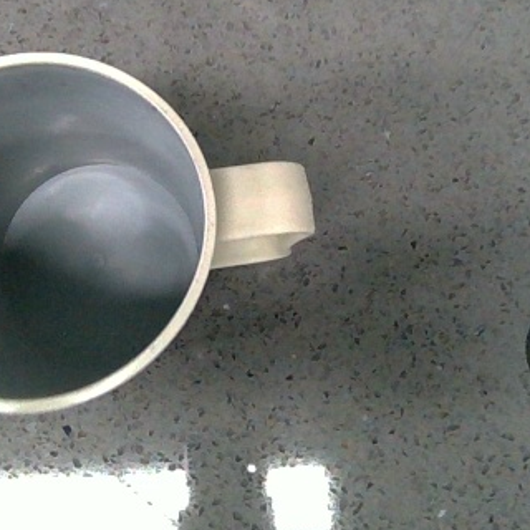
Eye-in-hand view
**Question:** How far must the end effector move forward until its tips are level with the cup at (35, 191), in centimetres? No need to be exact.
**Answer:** 13

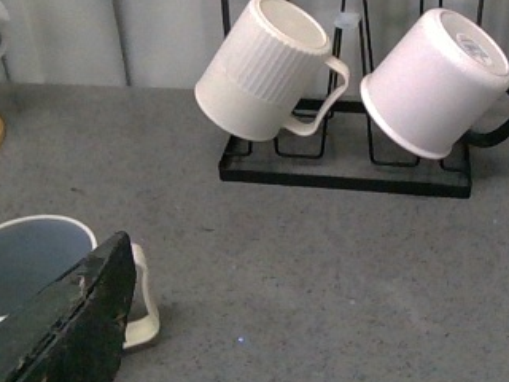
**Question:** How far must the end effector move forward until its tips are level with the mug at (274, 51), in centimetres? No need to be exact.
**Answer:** 36

